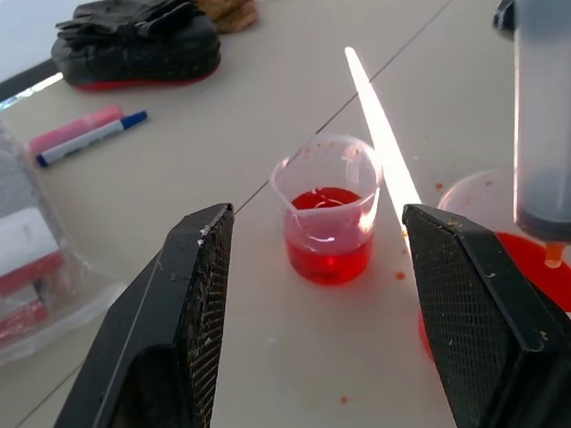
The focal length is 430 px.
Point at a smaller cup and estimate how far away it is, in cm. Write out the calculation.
Location: (326, 186)
Opposite edges: (316, 136), (350, 278)
Span in pixels = √((350 - 316)² + (278 - 136)²) = 146 px
Real span ≈ 10.7 cm
Distance = focal length · real span / span in pixels = 430 · 10.7 / 146 = 31.5 cm
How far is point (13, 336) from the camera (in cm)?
29.7
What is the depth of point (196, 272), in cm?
7.0
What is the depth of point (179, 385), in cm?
6.2
